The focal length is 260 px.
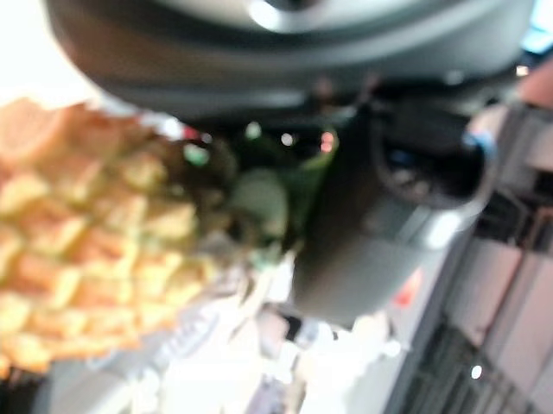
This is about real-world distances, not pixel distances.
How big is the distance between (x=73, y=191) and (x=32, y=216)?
0.43 inches

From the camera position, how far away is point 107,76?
0.071 metres

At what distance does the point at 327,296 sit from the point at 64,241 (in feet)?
0.247

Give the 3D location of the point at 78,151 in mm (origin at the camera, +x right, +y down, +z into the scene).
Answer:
(-61, -19, 76)

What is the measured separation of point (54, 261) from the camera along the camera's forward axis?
6.6 centimetres

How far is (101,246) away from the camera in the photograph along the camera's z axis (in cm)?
7.0

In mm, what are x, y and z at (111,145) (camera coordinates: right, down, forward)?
(-53, -22, 79)

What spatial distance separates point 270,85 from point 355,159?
2.6cm

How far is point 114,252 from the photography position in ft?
0.231

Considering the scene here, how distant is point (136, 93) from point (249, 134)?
0.033 metres

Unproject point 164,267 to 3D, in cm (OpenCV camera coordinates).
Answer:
(-3.6, 1.4, 7.6)

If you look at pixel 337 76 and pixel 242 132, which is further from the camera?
pixel 242 132

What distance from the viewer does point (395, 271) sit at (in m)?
0.065

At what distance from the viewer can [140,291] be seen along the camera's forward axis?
0.244ft

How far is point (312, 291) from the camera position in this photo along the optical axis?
88 mm

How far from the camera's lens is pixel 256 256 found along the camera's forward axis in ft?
0.281

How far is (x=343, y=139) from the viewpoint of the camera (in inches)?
2.69

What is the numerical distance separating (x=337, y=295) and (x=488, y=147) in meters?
0.055

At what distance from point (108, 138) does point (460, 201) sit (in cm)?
9.4

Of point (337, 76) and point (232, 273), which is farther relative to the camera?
point (232, 273)
